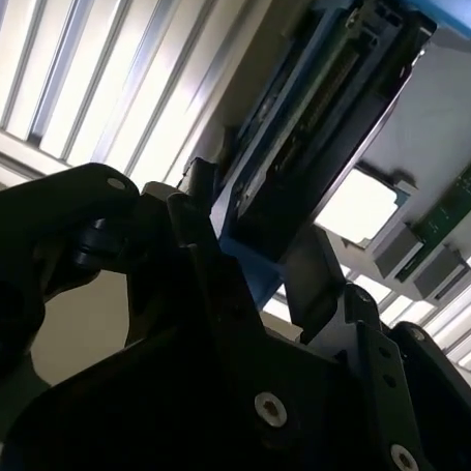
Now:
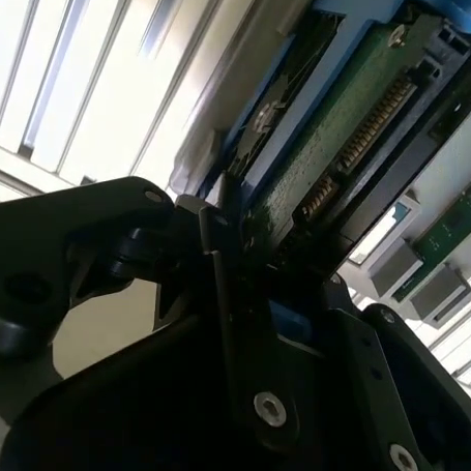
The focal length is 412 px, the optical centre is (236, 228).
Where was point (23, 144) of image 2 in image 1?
[31, 133]
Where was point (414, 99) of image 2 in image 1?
moved
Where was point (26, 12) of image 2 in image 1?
[34, 8]
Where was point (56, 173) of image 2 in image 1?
[63, 160]
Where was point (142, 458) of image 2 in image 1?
on the gripper
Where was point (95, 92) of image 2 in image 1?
[100, 84]
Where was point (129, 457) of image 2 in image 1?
on the gripper
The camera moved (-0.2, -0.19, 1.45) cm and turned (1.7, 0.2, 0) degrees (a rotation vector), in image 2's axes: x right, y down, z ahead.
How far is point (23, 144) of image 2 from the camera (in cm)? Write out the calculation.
Same point in image 1: (31, 133)
Lens distortion: small
Corrected for the turn = (31, 133) rotated by (-1.7, -0.2, 0) degrees = (31, 146)
Parallax in x = 31 − 23 = 8 px, too small to triangulate
Depth ≈ 25.2 cm
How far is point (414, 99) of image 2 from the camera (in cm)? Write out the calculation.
Same point in image 1: it moved, so can't triangulate
Depth ≈ 9.5 cm
